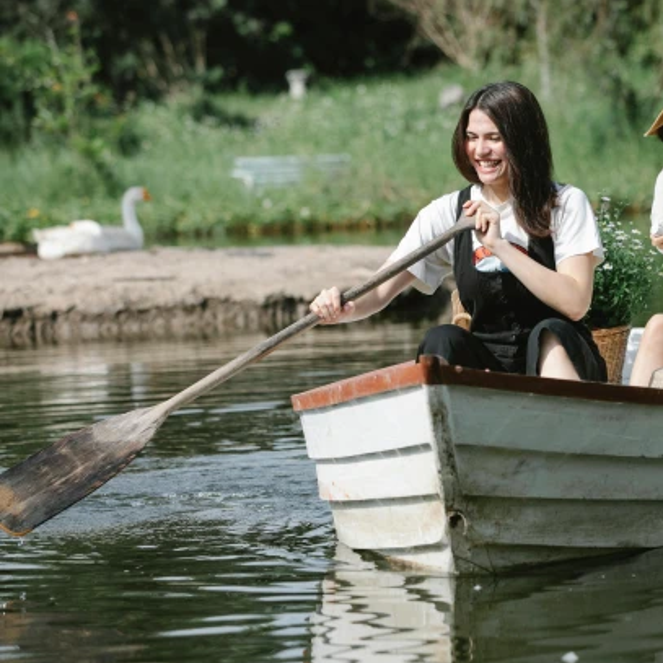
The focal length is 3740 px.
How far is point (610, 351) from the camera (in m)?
14.500
